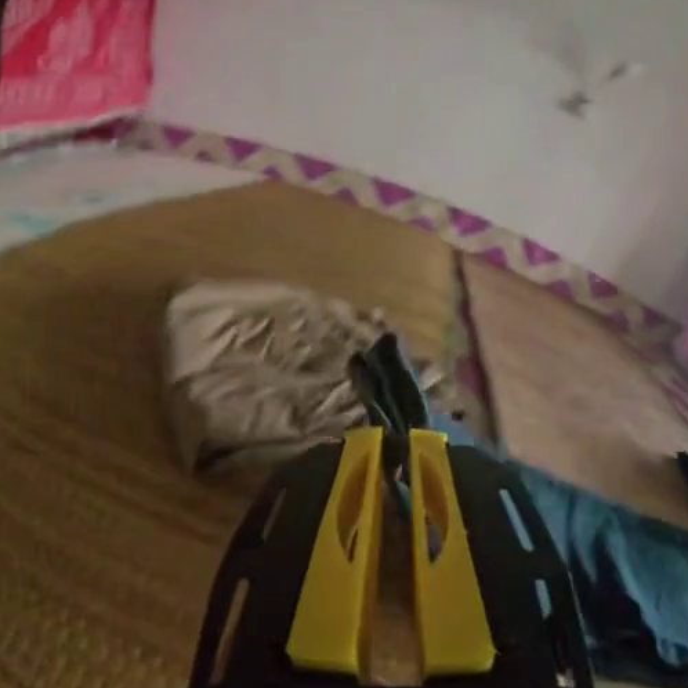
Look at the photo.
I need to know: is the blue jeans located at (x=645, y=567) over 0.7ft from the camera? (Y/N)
Y
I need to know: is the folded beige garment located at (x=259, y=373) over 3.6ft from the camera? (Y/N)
N
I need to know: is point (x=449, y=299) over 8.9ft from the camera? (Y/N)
N
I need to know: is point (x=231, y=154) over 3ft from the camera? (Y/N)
Y
